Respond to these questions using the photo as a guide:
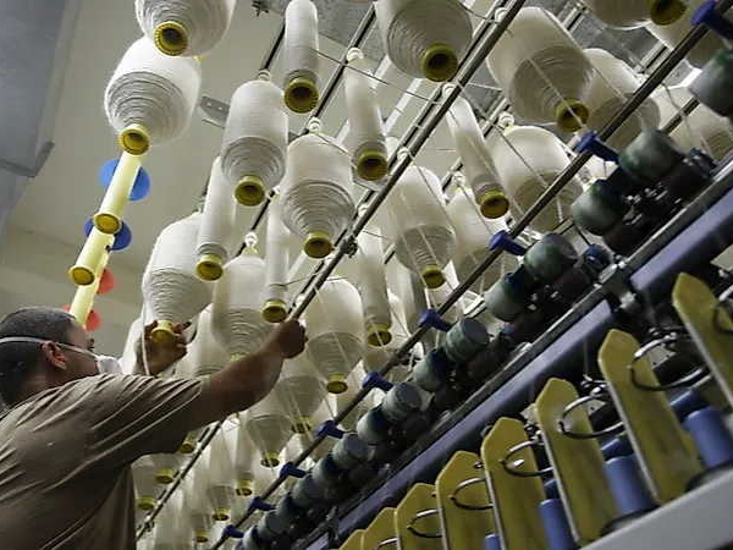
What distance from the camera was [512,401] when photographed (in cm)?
104

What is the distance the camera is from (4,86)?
2.01 m

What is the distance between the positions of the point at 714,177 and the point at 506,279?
11.7 inches

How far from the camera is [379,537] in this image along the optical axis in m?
1.08

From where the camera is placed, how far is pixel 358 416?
64.2 inches

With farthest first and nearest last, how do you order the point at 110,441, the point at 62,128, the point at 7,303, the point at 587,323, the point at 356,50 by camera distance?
the point at 7,303, the point at 62,128, the point at 356,50, the point at 110,441, the point at 587,323

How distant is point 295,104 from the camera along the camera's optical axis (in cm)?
127

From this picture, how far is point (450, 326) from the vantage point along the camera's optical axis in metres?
1.25

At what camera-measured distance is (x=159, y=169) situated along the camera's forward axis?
2846 millimetres

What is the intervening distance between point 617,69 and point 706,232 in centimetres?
66

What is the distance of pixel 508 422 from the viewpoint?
0.92m

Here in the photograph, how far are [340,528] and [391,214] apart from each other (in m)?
0.58

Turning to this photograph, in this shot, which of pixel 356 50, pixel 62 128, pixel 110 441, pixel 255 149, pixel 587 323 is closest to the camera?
pixel 587 323

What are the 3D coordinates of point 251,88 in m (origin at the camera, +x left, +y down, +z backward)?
(0.22, -0.35, -1.48)

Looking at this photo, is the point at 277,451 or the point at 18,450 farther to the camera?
the point at 277,451

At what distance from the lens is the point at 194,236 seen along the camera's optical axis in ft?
5.42

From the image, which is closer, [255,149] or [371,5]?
[255,149]

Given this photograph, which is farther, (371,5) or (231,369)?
(371,5)

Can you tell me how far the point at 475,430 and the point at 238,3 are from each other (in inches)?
66.4

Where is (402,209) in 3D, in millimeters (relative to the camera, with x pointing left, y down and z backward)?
(-67, -122, -1460)

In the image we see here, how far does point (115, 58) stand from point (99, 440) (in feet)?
5.64

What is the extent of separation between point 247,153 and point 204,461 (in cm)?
100

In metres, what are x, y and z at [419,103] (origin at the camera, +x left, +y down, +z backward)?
(-0.16, -0.51, -2.33)
